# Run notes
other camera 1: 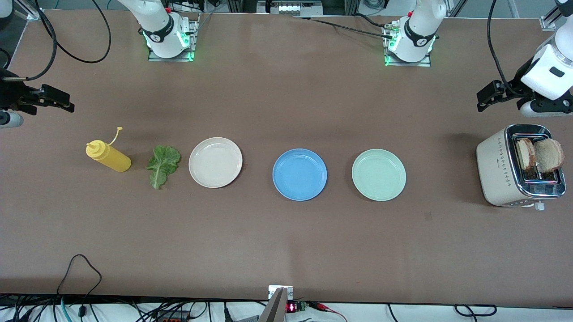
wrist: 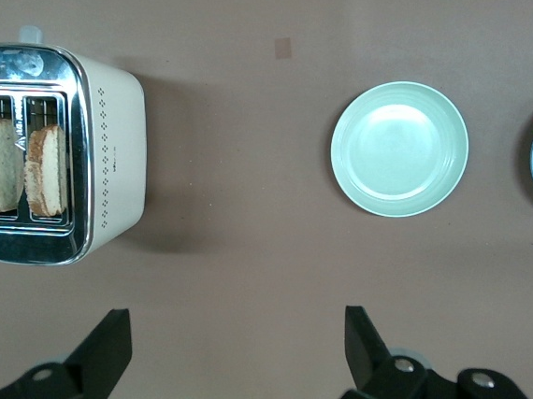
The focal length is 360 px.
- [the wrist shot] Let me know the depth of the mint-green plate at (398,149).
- 21.4 inches.
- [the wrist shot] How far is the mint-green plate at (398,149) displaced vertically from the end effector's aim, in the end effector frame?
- Up: 2.9 inches.
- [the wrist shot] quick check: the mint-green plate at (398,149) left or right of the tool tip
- Right.
